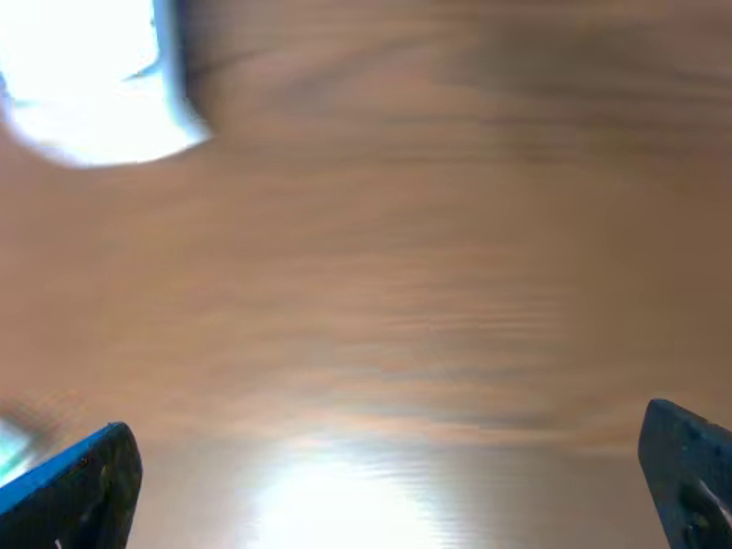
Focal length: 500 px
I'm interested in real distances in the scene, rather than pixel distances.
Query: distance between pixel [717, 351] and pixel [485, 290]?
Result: ~0.147 m.
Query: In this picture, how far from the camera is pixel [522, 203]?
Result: ~0.327 m.
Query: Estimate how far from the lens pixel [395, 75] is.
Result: ~0.347 m.
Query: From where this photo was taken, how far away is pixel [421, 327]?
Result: ~0.334 m.
